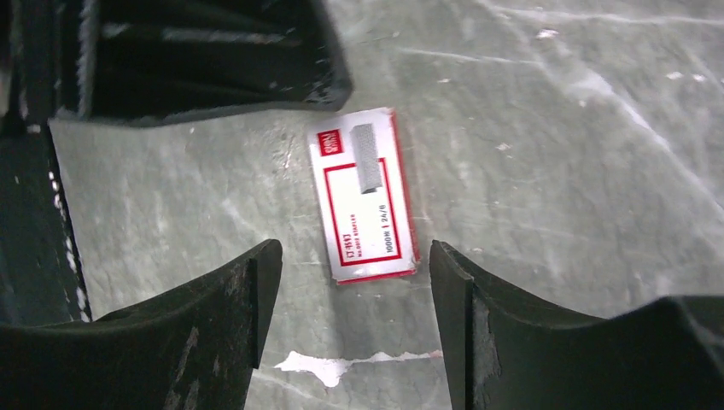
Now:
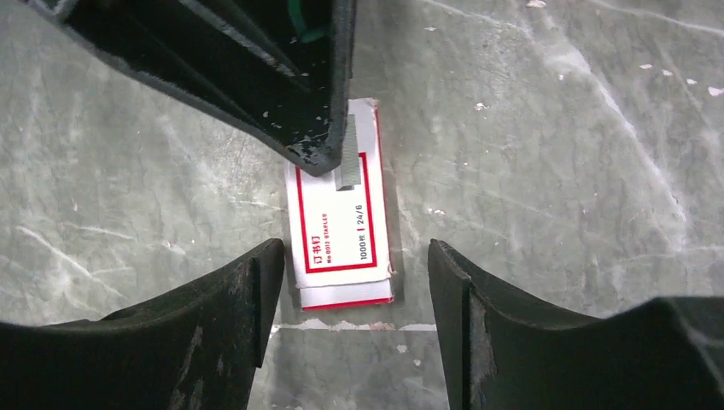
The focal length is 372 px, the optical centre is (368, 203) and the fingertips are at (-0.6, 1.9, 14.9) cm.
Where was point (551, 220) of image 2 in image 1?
[589, 243]
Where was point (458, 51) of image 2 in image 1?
[474, 97]
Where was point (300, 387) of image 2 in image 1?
[377, 408]
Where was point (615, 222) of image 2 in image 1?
[655, 236]
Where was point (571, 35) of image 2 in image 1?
[588, 59]
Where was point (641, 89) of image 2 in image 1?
[671, 99]
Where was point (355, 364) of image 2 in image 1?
[421, 388]
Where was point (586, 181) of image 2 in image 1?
[620, 201]
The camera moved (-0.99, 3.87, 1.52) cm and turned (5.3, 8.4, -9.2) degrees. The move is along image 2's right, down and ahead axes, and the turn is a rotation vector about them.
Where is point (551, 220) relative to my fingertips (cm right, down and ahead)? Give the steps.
In image 1: (589, 243)
Lens distortion: small
Without the rotation = (589, 243) rotated by (-5.3, -8.4, 9.2) degrees = (513, 303)
Parallax in y = 303 - 220 = 83 px
Pixels from centre = 303 - 203 = 100 px
Depth = (focal length * move down - pixels from centre * move ahead) / parallax = (372 * 3.87 - 100 * 1.52) / 83 = (1439.64 - 152) / 83 = 1287.64 / 83 = 15.5 cm
Right of the camera = (x - centre x) * depth / focal length = (551 - 368) * 15.5 / 372 = 7.6 cm
Down from the camera = (y - centre y) * depth / focal length = (220 - 203) * 15.5 / 372 = 0.7 cm
Offset = (right, down, depth) - fingertips = (7.6, 0.7, 15.5) - (-0.6, 1.9, 14.9) = (8.2, -1.2, 0.6) cm
Is that point where the fingertips would close? no
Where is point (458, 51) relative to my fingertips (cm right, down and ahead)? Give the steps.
In image 1: (474, 97)
Lens distortion: small
Without the rotation = (474, 97) rotated by (-5.3, -8.4, 9.2) degrees = (428, 149)
Parallax in y = 149 - 51 = 98 px
Pixels from centre = 149 - 203 = -54 px
Depth = (focal length * move down - pixels from centre * move ahead) / parallax = (372 * 3.87 - (-54) * 1.52) / 98 = (1439.64 - (-82.08)) / 98 = 1521.72 / 98 = 15.5 cm
Right of the camera = (x - centre x) * depth / focal length = (458 - 368) * 15.5 / 372 = 3.8 cm
Down from the camera = (y - centre y) * depth / focal length = (51 - 203) * 15.5 / 372 = -6.3 cm
Offset = (right, down, depth) - fingertips = (3.8, -6.3, 15.5) - (-0.6, 1.9, 14.9) = (4.4, -8.2, 0.6) cm
Is that point where the fingertips would close? no
